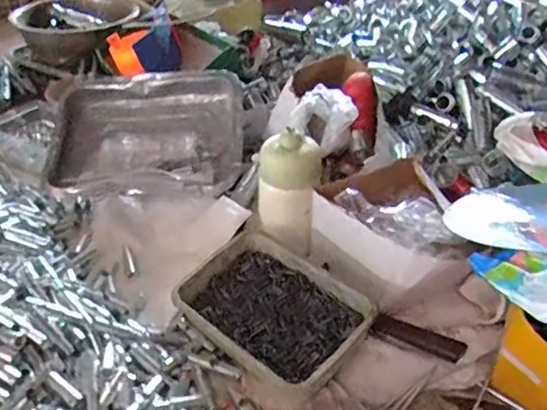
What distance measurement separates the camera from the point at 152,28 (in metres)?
0.931

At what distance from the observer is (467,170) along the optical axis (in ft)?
2.405

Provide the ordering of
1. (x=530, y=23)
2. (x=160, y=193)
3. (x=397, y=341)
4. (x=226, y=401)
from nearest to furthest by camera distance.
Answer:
1. (x=226, y=401)
2. (x=397, y=341)
3. (x=160, y=193)
4. (x=530, y=23)

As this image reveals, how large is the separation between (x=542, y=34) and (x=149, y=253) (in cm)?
60.6

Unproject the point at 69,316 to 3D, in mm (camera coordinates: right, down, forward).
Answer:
(-185, 101, 528)

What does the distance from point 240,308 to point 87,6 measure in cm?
79.1

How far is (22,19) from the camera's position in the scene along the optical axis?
3.483 ft

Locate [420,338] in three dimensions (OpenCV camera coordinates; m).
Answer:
(0.142, 0.129, 0.559)

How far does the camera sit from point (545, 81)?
786mm

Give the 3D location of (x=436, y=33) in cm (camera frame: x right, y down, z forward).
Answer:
(24.1, -25.5, 86.2)

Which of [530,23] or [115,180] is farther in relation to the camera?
[530,23]

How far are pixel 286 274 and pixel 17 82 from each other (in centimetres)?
70.5

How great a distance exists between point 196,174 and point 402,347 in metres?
0.327

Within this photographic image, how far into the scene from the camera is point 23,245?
2.017ft

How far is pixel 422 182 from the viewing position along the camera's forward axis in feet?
2.160

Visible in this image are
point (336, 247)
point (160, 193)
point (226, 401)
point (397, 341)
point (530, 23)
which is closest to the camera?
point (226, 401)

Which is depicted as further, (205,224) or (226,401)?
(205,224)

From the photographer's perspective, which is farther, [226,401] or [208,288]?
[208,288]

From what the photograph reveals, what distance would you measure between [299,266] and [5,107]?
65.4 cm

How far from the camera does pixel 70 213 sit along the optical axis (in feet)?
2.378

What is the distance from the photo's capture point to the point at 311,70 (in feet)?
2.333

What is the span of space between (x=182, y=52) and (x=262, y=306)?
0.557m

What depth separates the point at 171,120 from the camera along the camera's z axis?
79.8 centimetres
